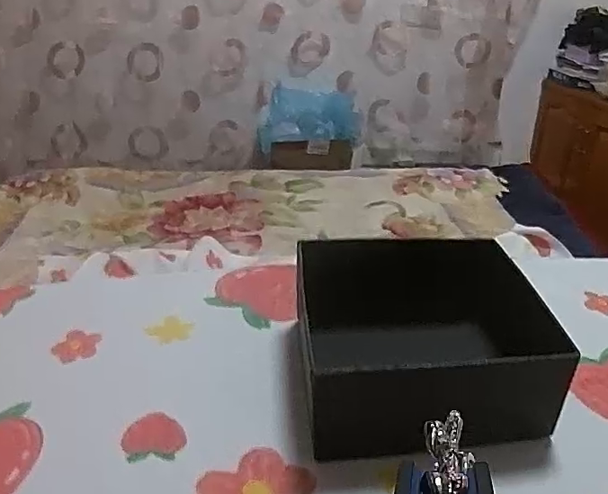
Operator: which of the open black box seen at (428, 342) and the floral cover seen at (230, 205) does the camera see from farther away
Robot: The floral cover
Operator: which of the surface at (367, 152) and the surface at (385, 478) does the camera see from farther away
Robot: The surface at (367, 152)
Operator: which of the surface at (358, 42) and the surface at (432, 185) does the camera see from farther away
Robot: The surface at (358, 42)
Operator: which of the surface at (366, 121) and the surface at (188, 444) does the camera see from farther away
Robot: The surface at (366, 121)
